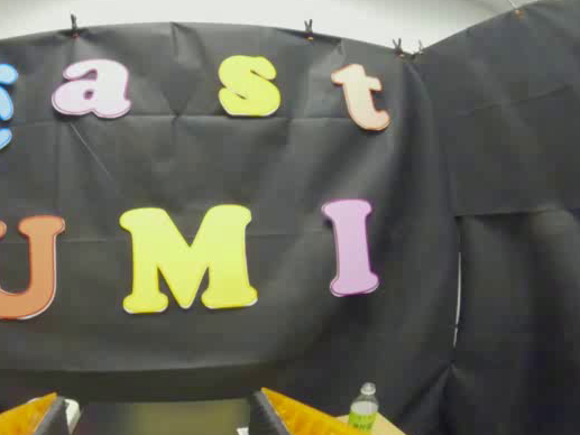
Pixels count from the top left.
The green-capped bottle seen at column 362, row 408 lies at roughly 63.6 cm from the camera.
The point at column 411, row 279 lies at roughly 111.2 cm from the camera.
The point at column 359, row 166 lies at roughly 113.2 cm from the camera.
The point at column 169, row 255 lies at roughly 86.7 cm from the camera.
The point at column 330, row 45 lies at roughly 126.2 cm from the camera.
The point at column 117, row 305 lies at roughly 77.6 cm from the camera.
